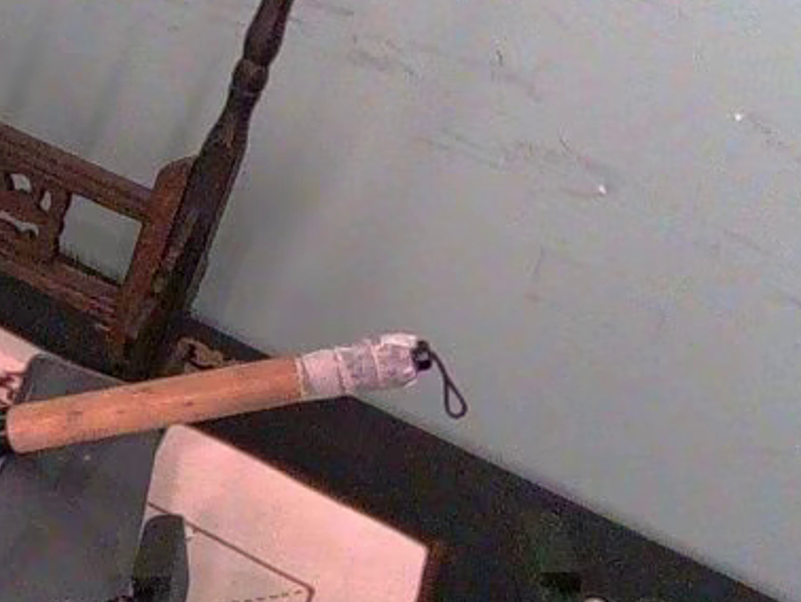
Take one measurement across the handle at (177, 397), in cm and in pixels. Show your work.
Real size ≈ 11.2 cm
Endpoints: (8, 428), (415, 356)
Size in the image = sqrt((415 - 8)^2 + (428 - 356)^2) = 413 px
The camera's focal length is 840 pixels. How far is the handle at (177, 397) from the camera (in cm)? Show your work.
Distance from the camera = focal length * real size / size in the image = 840 * 11.2 / 413 = 22.8 cm
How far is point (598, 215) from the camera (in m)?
0.39
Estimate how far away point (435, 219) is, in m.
0.41
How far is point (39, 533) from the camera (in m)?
0.22
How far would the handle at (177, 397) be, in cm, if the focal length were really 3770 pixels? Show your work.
Distance from the camera = focal length * real size / size in the image = 3770 * 11.2 / 413 = 102.2 cm
